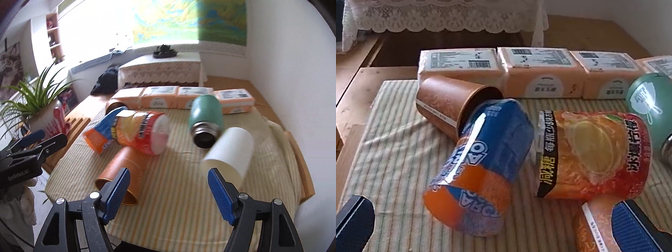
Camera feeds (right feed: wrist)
- How wide is the blue-orange container located at (x=483, y=169) where the fingers would close on it?
1) 9 centimeters
2) 15 centimeters
3) 6 centimeters
4) 3 centimeters
- 3
- depth of the green flask located at (x=666, y=117)
1) 60 centimeters
2) 7 centimeters
3) 14 centimeters
4) 29 centimeters
- 4
- From end to end, how long is the blue-orange container located at (x=483, y=169)?
1) 51 centimeters
2) 26 centimeters
3) 13 centimeters
- 3
- How far is the orange-labelled tub located at (x=596, y=155) from where the picture was taken?
1) 11 centimeters
2) 22 centimeters
3) 5 centimeters
- 2
